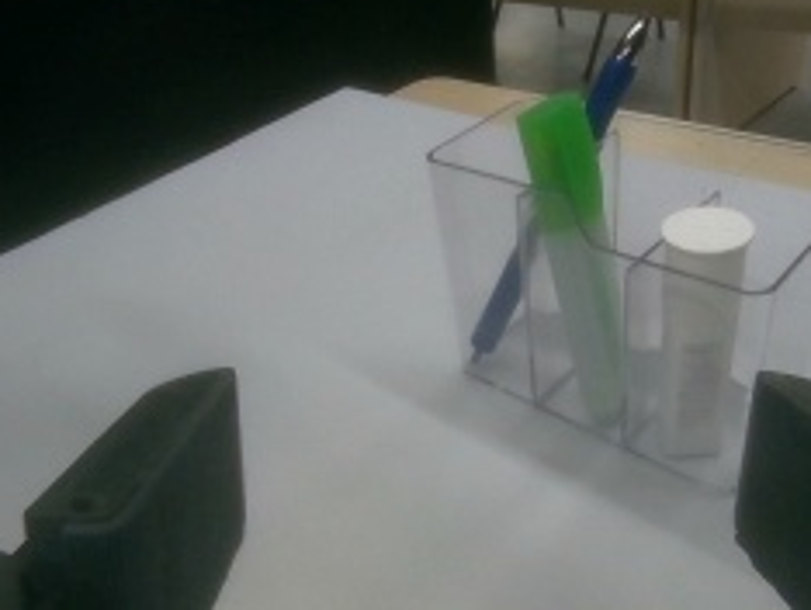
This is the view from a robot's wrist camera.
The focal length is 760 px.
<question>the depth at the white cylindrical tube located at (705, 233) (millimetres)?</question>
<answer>I'd say 224 millimetres.</answer>
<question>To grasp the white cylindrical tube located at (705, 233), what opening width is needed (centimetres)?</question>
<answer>Around 2.2 centimetres across.</answer>
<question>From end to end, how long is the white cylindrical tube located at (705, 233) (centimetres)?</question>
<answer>Roughly 8.2 centimetres at its longest.</answer>
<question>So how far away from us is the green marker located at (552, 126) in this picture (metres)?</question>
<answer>The green marker located at (552, 126) sits about 0.237 metres away.</answer>
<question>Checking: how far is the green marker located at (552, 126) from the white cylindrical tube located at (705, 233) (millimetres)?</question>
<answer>Looks like 58 millimetres.</answer>
